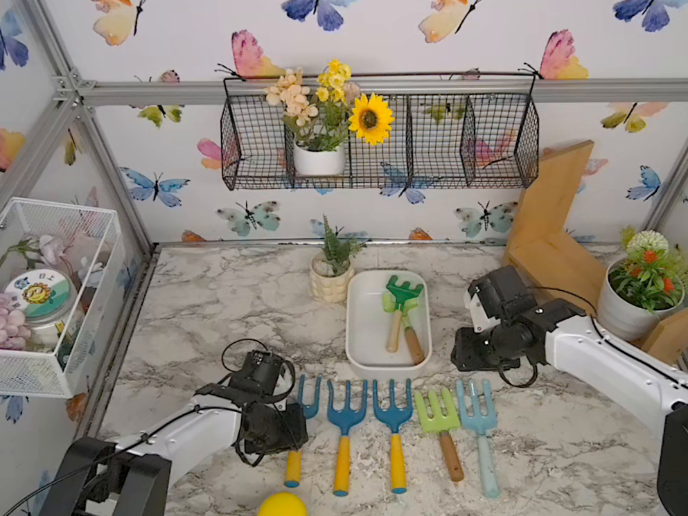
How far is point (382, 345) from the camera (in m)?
1.044
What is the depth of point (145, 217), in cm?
120.3
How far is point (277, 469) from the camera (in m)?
0.892
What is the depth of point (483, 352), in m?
0.793
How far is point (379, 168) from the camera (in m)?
1.118
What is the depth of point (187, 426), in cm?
56.2
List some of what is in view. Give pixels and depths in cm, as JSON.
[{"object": "small potted green plant", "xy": [331, 269], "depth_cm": 112.2}, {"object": "white pot with flowers", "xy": [319, 119], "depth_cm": 88.0}, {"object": "white pot red flowers", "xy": [650, 277], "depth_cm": 83.7}]
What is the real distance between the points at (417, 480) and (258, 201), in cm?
69.6
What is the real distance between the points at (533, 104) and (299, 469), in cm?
75.1
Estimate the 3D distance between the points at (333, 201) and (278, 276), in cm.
21.1
